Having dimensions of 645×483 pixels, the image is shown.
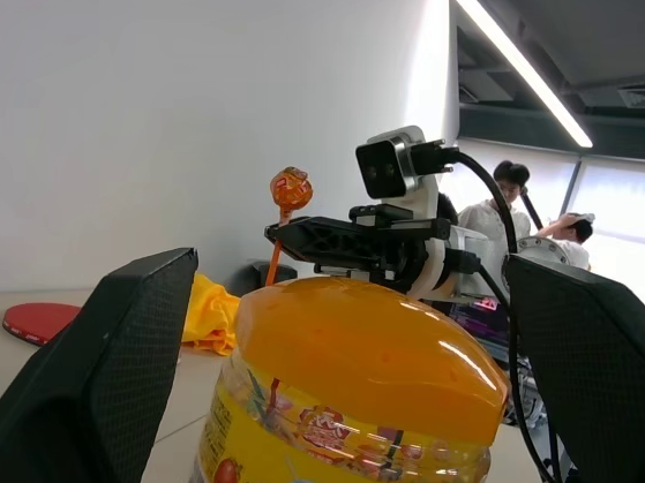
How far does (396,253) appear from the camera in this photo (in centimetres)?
28.6

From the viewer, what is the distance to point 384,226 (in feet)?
0.937

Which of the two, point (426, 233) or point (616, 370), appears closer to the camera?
point (616, 370)

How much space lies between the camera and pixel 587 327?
0.071 metres

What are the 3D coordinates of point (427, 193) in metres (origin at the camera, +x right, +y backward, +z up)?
(0.074, -0.324, 0.035)

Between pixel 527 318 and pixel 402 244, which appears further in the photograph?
pixel 402 244

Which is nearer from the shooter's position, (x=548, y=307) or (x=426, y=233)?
(x=548, y=307)

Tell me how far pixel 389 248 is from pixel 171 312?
211 millimetres

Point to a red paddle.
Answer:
(38, 321)

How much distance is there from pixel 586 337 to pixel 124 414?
72 millimetres

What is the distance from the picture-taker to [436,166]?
321 mm

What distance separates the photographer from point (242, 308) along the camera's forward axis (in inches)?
7.02

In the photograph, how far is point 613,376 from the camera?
0.066 metres

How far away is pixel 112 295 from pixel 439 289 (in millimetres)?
263

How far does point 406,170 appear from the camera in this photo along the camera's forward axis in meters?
0.320

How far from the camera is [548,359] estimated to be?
0.083m

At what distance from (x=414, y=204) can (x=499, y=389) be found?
19.2 centimetres

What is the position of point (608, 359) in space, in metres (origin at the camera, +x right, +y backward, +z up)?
(0.042, -0.067, -0.017)
